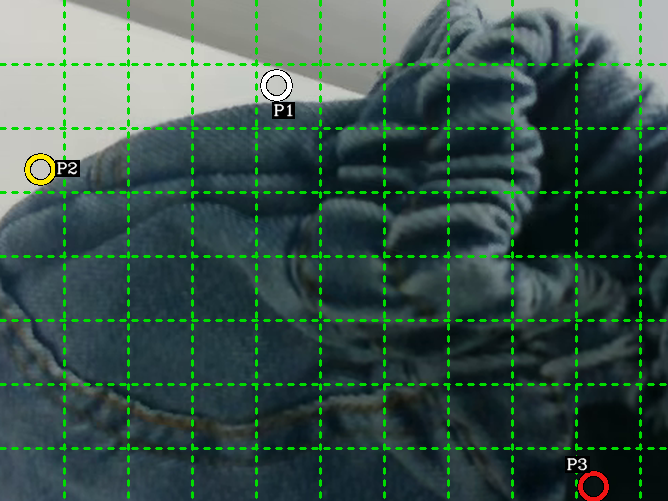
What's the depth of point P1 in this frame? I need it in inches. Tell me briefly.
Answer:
20.4in.
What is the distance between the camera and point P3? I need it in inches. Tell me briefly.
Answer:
The depth is 4.0in.
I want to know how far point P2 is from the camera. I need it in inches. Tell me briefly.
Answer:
15.5in or so.
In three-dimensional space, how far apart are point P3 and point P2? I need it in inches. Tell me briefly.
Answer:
Looks like 13.5in.
